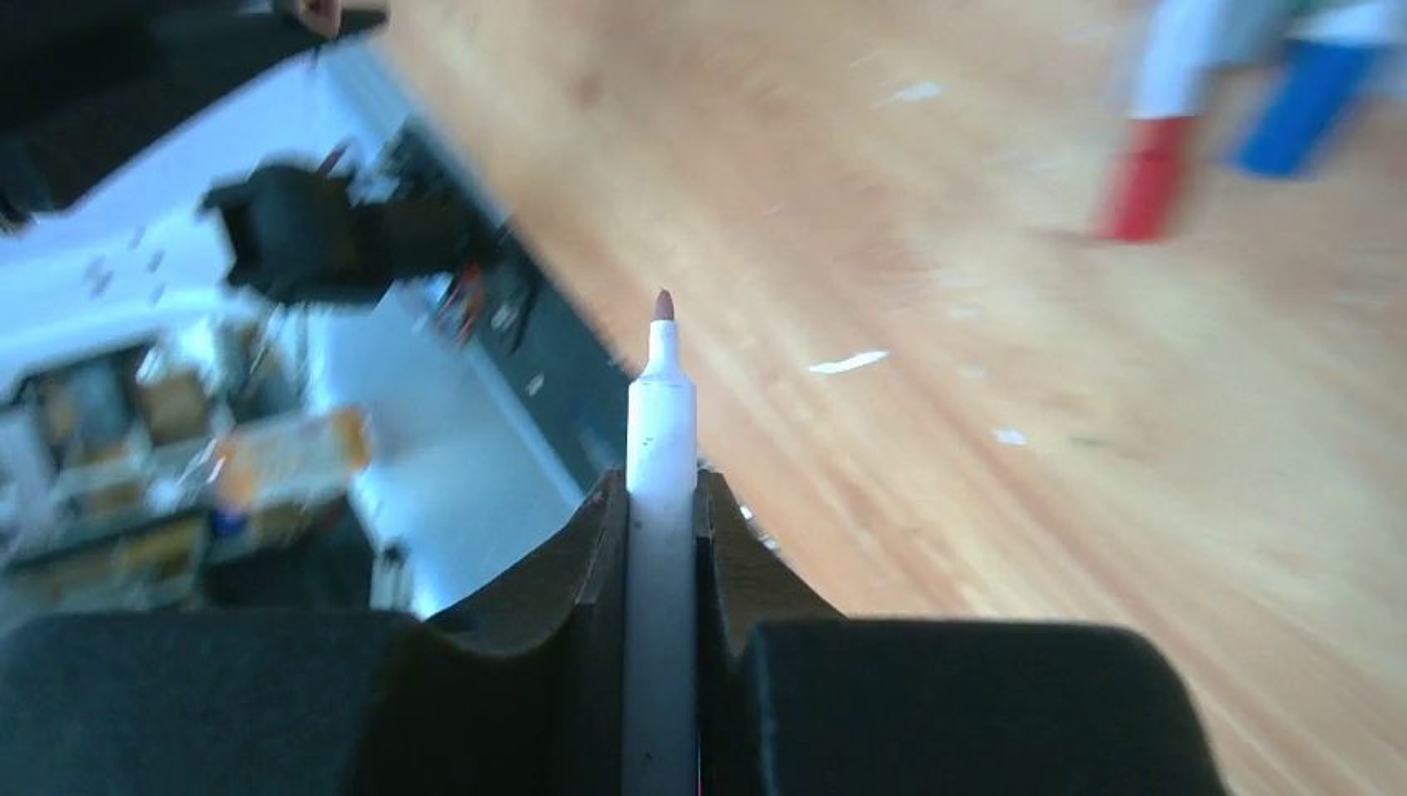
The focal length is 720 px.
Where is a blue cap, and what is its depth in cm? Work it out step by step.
Position in the image: (1331, 67)
Edges: (1281, 86), (1340, 124)
Apparent size = √((1340 - 1281)² + (124 - 86)²) = 70 px
Actual size ≈ 1.5 cm
Distance = focal length · actual size / apparent size = 720 · 1.5 / 70 = 15.4 cm
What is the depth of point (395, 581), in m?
0.840
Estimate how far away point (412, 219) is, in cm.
47.4
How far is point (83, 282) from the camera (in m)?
0.389
